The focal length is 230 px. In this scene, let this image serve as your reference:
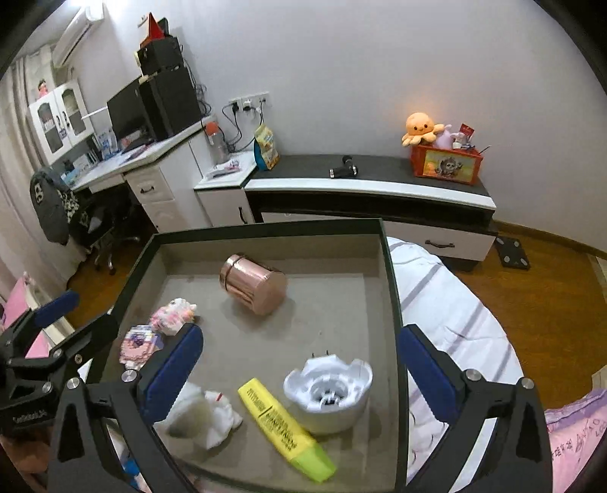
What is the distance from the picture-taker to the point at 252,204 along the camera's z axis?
1.145m

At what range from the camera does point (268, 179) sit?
1.081 meters

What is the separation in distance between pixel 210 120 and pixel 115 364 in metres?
1.351

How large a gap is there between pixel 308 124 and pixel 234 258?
1123 millimetres

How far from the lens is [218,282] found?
267 mm

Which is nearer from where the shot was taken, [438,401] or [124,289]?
[438,401]

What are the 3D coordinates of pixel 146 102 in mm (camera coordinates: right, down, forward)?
(-763, -793, 783)

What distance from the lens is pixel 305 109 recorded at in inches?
40.44

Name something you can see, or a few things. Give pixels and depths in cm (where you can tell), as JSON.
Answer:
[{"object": "grey felt floor", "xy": [341, 315], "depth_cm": 21.7}, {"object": "shiny copper-coloured metal cup", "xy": [253, 283], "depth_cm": 20.8}, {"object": "brown wooden floor", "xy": [531, 303]}, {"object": "orange plush octopus", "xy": [419, 127], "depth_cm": 79.3}, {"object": "red toy box", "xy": [447, 165], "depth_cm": 83.1}, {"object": "yellow highlighter pen", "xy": [286, 429], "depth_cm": 14.0}]

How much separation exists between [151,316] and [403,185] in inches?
38.77

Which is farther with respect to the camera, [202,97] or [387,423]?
[202,97]

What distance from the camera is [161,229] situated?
1.202 metres

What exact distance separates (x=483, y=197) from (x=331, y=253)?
98.5cm

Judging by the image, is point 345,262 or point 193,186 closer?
point 345,262

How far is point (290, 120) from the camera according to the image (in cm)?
109.4

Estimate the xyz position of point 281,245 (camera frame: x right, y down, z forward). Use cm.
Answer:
(-1.9, -1.6, 25.6)

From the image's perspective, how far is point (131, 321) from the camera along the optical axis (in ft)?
0.708

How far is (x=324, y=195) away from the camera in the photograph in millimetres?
994
